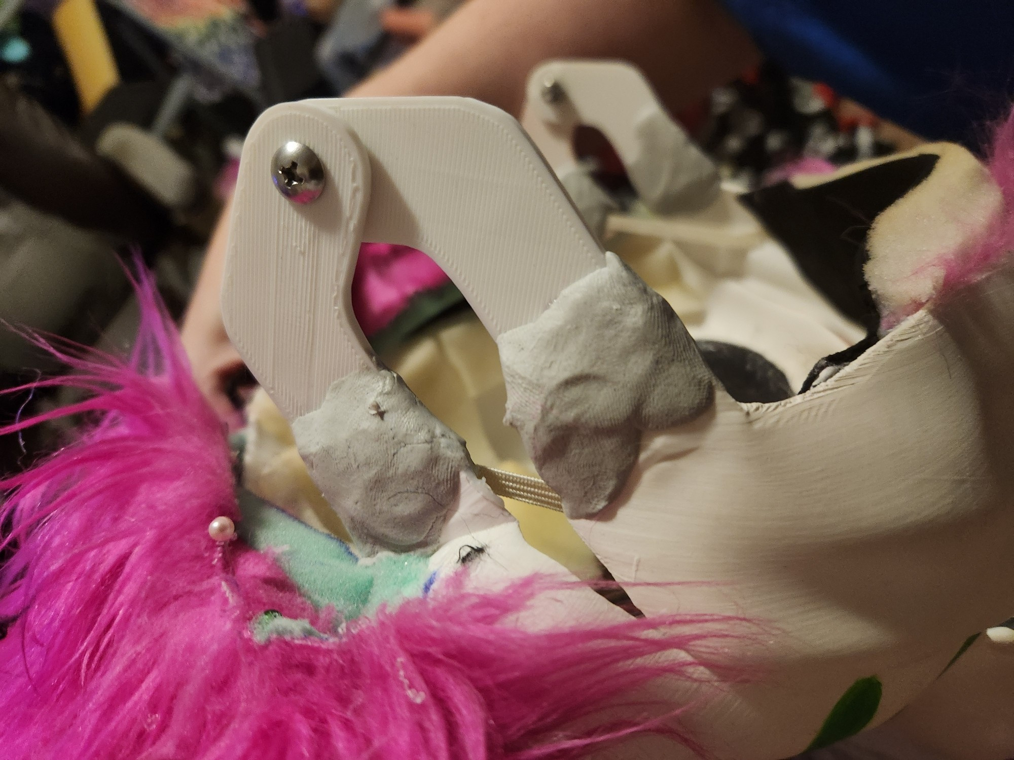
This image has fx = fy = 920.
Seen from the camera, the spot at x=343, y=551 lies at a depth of 15.8 cm.
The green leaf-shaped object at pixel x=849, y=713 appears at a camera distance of 15.3 cm.
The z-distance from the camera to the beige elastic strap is 15.4 cm.
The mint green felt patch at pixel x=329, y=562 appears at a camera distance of 15.4 cm.
